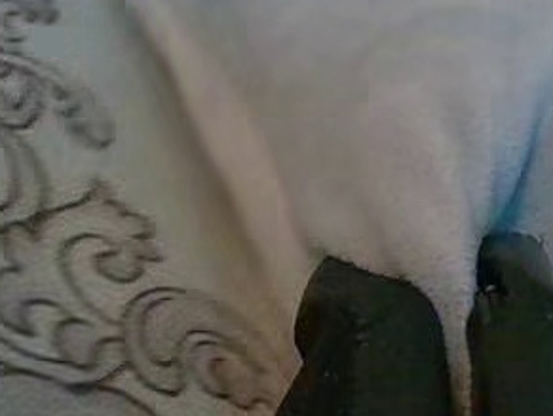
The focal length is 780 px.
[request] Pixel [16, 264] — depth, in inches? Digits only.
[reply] 5.8
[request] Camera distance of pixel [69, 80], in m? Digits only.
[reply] 0.205
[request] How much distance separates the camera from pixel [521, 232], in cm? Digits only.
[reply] 8.6
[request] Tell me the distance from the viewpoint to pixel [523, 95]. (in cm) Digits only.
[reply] 9.9
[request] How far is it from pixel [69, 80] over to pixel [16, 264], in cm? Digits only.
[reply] 7.1
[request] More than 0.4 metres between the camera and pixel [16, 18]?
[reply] No
